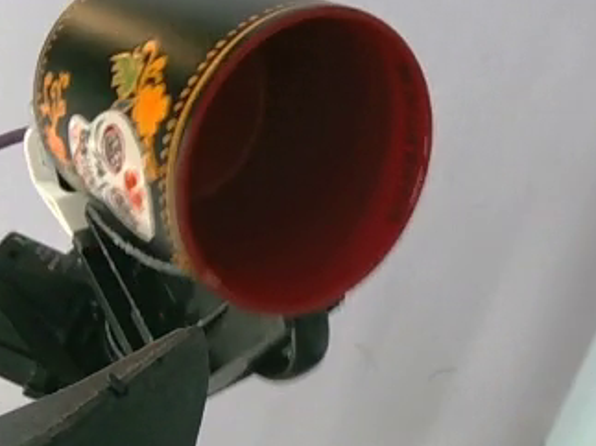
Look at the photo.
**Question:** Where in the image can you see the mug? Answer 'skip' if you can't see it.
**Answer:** (227, 135)

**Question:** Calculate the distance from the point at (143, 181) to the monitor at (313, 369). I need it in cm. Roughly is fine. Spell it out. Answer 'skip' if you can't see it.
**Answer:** skip

